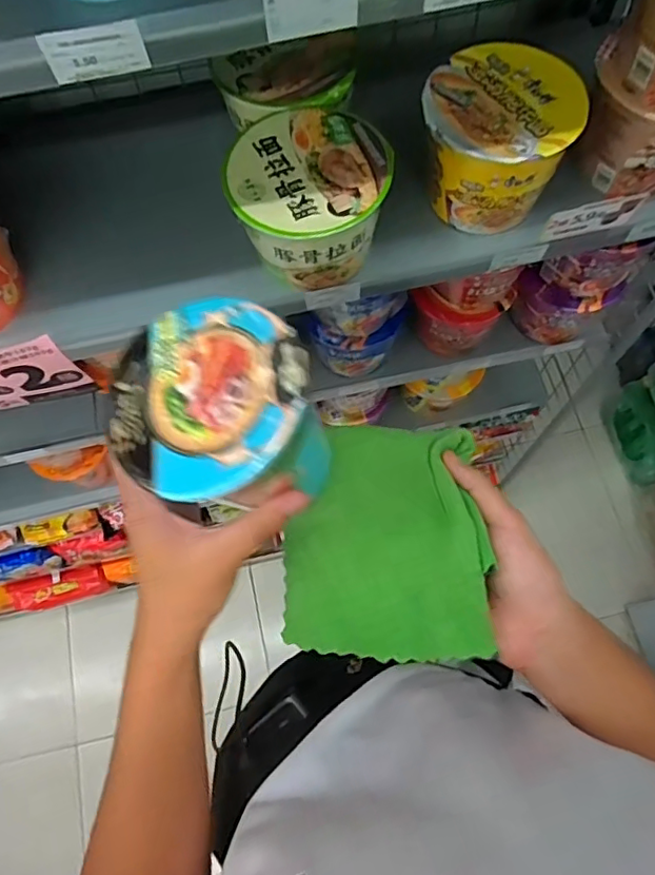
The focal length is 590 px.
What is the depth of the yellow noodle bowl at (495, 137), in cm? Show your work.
Edges: (502, 41), (502, 232)
Physical span ≈ 17.6 cm
Span in pixels = 232 - 41 = 191 px
Distance from the camera = focal length × physical span / span in pixels = 590 × 17.6 / 191 = 54.4 cm
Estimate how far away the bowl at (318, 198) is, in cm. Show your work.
Edges: (308, 107), (308, 291)
Physical span ≈ 16.5 cm
Span in pixels = 291 - 107 = 184 px
Distance from the camera = focal length × physical span / span in pixels = 590 × 16.5 / 184 = 52.9 cm
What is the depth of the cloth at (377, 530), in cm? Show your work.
Edges: (383, 426), (383, 662)
Physical span ≈ 15.9 cm
Span in pixels = 662 - 426 = 236 px
Distance from the camera = focal length × physical span / span in pixels = 590 × 15.9 / 236 = 39.8 cm
